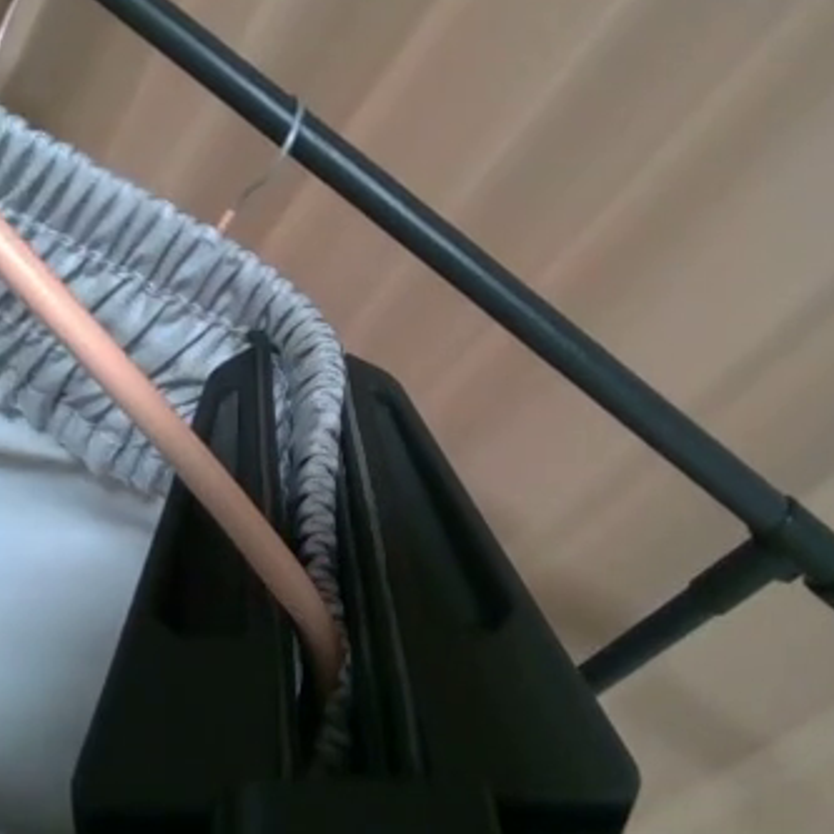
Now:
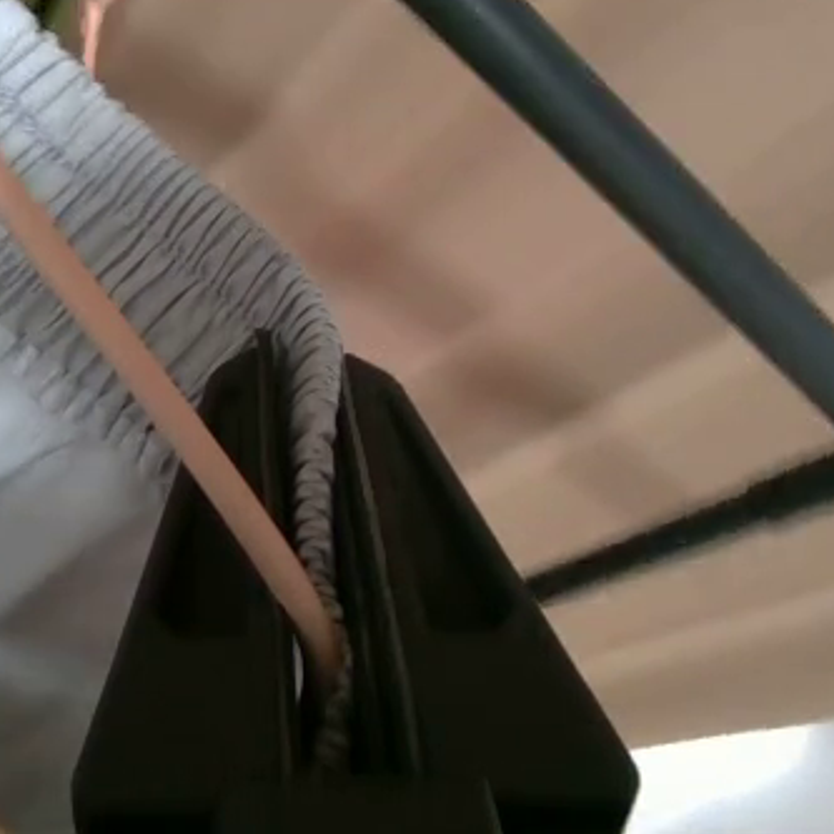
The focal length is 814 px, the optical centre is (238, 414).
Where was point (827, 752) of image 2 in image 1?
out of view
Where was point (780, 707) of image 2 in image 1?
out of view
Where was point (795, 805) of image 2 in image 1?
out of view
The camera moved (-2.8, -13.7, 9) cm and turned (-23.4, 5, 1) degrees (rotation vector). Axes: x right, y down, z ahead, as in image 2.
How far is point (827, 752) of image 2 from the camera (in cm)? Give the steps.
Match in image 1: out of view, so can't triangulate
Depth by eye ~ 90.1 cm
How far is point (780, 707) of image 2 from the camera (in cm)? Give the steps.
Match in image 1: out of view, so can't triangulate
Depth by eye ~ 93.4 cm
